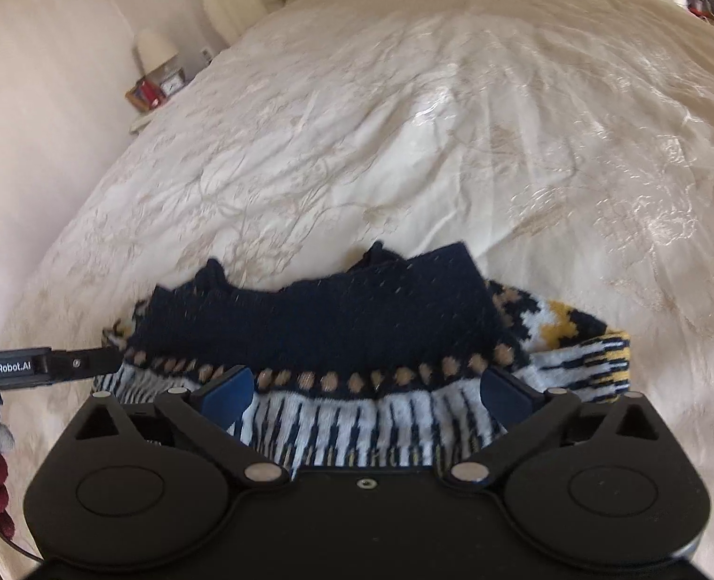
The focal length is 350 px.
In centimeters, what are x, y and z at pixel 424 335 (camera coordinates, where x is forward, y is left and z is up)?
(19.6, -3.9, -2.6)

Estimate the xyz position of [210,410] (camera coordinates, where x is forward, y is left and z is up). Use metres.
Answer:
(0.096, 0.045, -0.037)

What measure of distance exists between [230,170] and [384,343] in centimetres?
33.9

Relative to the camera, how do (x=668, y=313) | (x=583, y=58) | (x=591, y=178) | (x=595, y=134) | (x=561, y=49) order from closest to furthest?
(x=668, y=313)
(x=591, y=178)
(x=595, y=134)
(x=583, y=58)
(x=561, y=49)

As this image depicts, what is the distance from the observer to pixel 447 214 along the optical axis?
0.835ft

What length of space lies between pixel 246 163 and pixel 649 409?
0.460 metres

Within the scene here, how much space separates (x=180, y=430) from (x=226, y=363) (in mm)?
175

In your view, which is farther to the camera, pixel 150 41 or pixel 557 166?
pixel 150 41

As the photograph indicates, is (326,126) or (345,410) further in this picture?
(326,126)

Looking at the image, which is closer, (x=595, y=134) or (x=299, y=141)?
(x=595, y=134)

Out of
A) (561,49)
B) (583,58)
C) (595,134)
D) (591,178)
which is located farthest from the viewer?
(561,49)

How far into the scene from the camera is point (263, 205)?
34.5cm

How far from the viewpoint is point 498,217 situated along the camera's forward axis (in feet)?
0.776

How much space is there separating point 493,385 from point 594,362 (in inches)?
3.34

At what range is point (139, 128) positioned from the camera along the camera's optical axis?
139.1 centimetres

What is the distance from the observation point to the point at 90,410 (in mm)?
68

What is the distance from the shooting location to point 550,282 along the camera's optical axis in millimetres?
194

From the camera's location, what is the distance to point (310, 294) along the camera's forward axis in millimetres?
237

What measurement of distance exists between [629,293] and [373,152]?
265 millimetres

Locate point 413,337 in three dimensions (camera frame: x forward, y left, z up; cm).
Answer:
(19.8, -3.2, -2.7)

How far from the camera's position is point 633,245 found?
0.179 metres

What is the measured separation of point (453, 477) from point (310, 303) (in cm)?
18.9

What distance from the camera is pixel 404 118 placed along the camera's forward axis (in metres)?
0.345
